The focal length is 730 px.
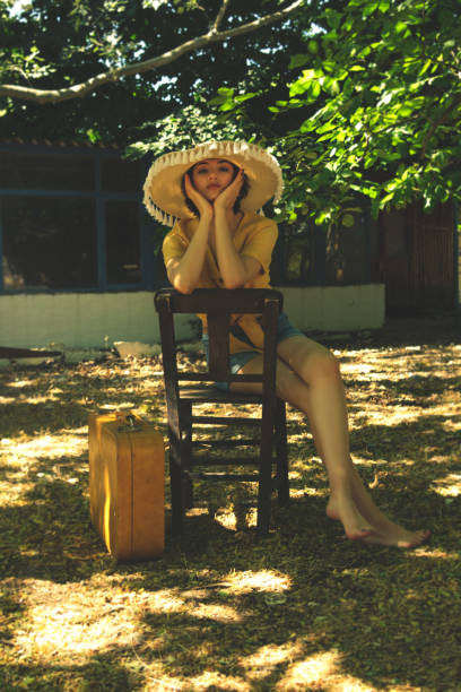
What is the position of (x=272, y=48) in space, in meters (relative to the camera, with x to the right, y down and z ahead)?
(0.68, -4.77, 11.68)

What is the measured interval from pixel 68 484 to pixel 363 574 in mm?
2135

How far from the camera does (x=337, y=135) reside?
526 centimetres

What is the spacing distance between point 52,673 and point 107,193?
1003 centimetres

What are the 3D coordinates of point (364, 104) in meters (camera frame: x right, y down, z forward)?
(1.00, -1.80, 5.45)

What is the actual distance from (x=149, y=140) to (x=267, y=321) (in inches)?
292

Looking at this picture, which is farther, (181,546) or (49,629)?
(181,546)

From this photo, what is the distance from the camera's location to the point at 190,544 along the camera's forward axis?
135 inches

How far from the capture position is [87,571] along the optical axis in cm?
314

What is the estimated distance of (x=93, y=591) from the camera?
9.64 ft

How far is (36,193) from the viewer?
1117cm

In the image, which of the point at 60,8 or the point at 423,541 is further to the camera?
the point at 60,8

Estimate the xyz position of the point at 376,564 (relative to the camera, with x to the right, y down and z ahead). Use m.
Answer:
(0.63, 0.94, 3.12)

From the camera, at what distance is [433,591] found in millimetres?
2857

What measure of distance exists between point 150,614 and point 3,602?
1.96ft

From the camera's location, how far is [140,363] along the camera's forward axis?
9.98m

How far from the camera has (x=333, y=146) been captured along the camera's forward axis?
544 centimetres

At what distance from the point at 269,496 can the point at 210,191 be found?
4.91ft

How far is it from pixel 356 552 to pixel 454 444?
7.14ft

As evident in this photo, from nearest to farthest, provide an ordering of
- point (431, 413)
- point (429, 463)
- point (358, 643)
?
point (358, 643), point (429, 463), point (431, 413)

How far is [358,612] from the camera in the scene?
2.72 m

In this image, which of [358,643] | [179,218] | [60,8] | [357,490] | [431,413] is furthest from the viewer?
[60,8]

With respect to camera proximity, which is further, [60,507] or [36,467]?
[36,467]
